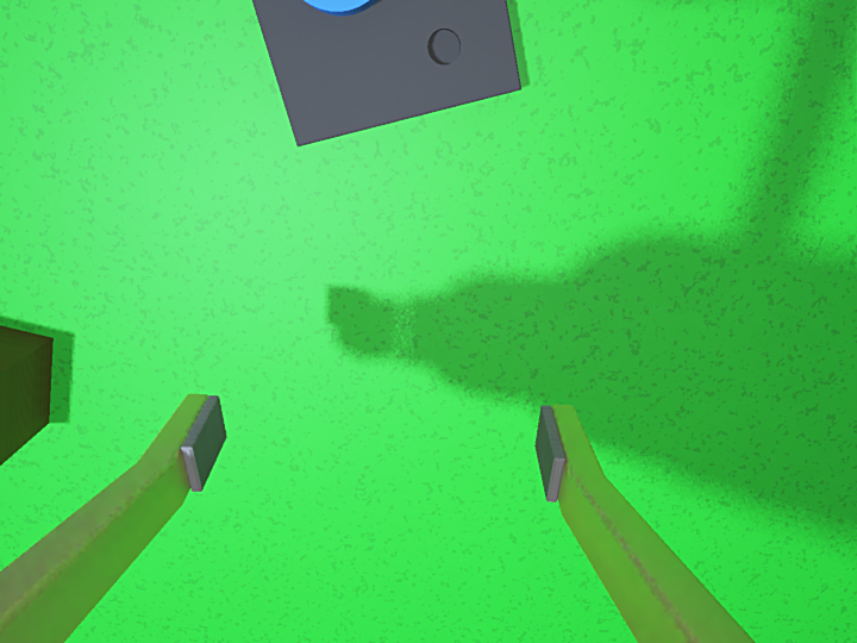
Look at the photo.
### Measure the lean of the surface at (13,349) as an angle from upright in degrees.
0°.

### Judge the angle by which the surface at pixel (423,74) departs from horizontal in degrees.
0°.

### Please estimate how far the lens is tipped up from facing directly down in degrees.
21°.

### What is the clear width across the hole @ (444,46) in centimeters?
0.9 centimetres.

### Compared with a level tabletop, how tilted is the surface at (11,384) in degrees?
90°.

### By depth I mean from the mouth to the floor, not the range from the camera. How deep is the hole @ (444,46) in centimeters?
0.4 centimetres.

